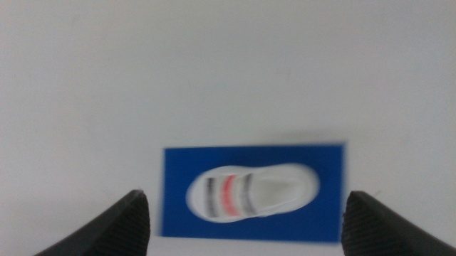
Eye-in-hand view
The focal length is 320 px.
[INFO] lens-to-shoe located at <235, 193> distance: 32.2 cm
